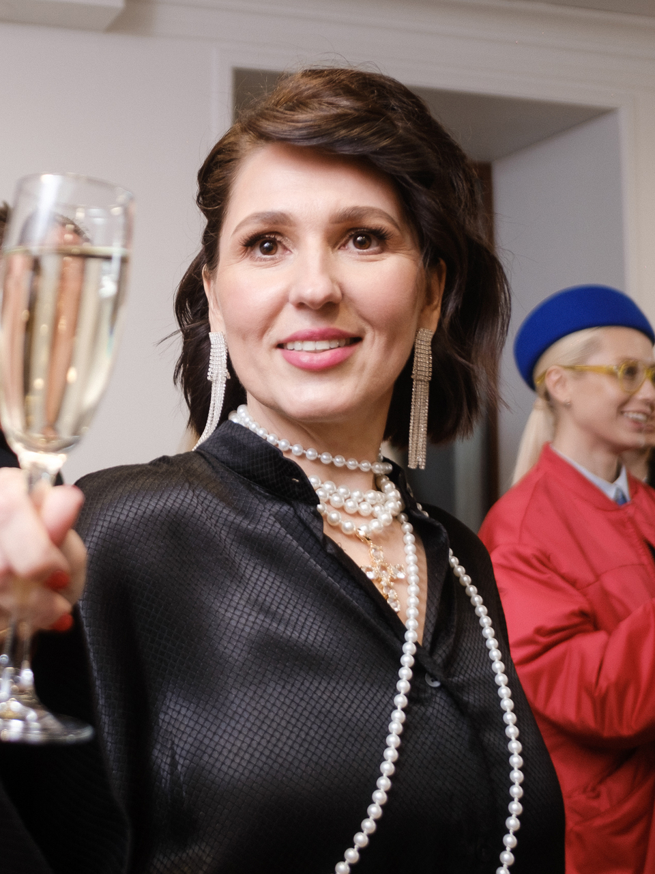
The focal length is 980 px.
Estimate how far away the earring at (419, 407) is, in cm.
68.0
